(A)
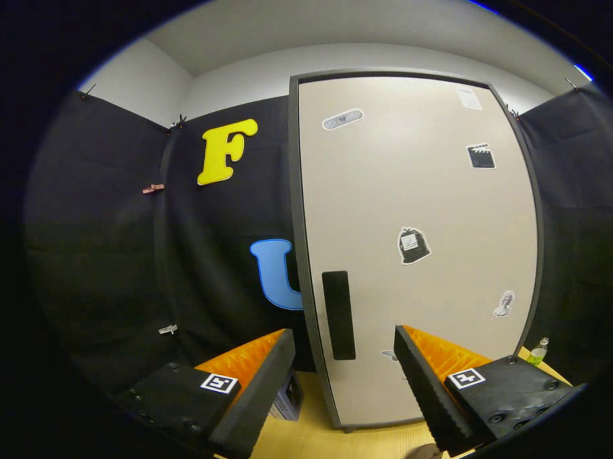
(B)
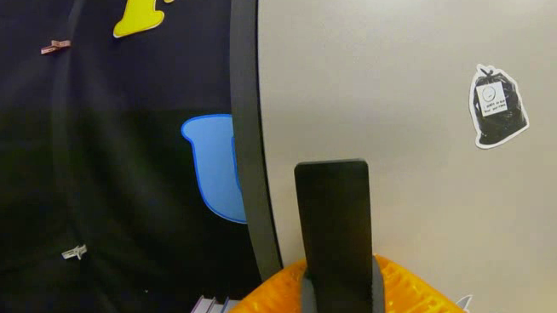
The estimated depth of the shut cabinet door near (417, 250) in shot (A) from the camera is 9 in.
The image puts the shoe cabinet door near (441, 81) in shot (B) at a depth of 5 in.
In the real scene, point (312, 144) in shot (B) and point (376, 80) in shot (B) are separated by 2 in, point to point.
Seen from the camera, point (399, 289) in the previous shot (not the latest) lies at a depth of 9 in.
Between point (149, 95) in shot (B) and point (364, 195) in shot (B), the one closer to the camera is point (364, 195) in shot (B).
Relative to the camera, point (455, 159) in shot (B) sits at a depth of 5 in.
